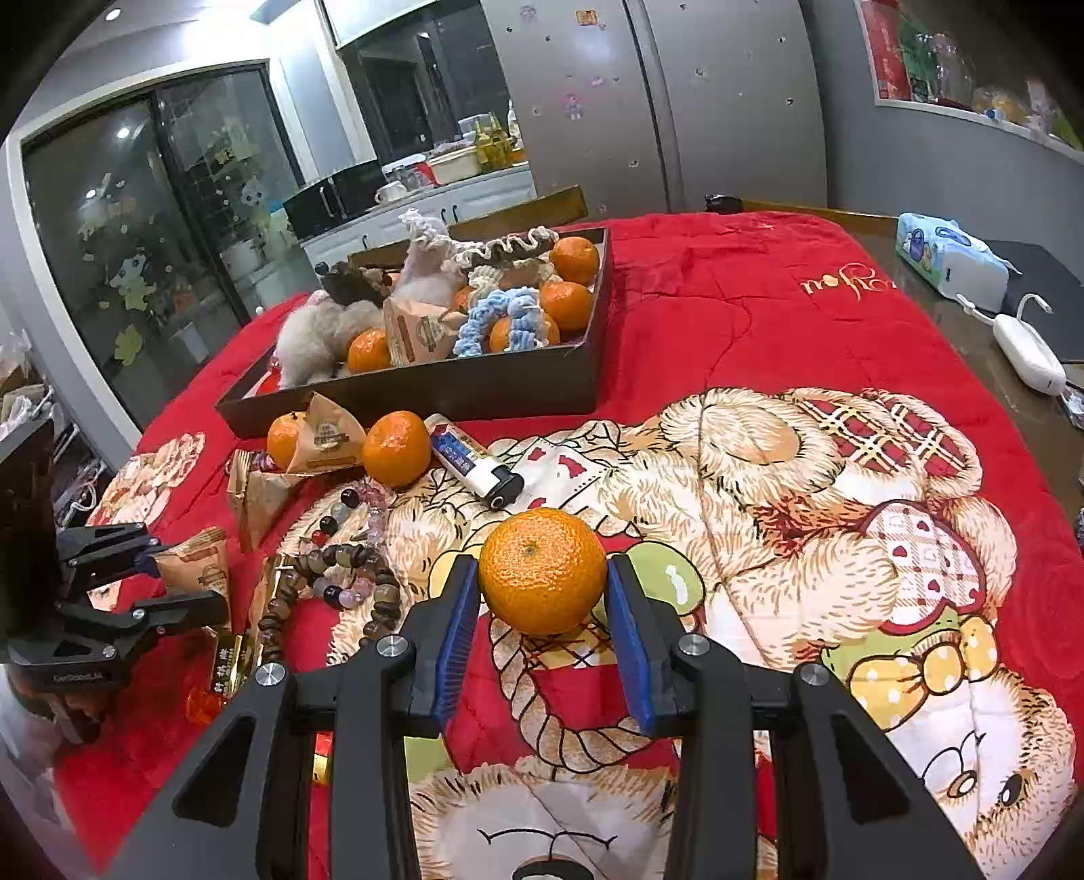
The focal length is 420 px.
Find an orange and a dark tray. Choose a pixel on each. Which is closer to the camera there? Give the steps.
Orange: at (543, 560), depth ≈ 10.9 cm
Dark tray: at (551, 380), depth ≈ 20.0 cm
Comparison: 10.9 < 20.0
Answer: orange
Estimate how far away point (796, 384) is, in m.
0.186
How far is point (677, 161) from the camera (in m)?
0.913
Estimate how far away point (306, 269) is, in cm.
191.6
